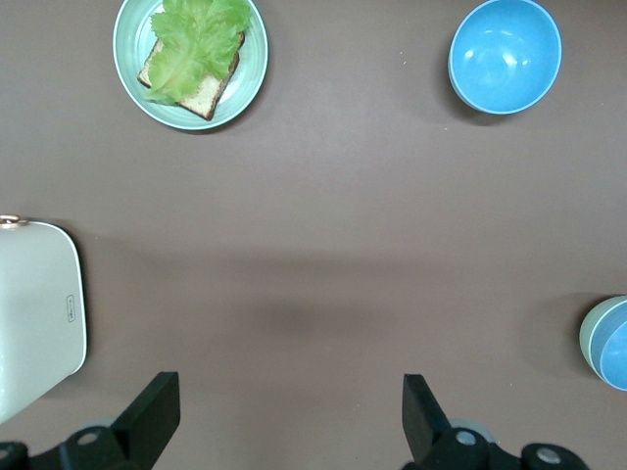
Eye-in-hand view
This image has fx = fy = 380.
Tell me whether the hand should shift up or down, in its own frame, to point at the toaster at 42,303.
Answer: down
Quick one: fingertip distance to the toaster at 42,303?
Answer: 17.4 inches
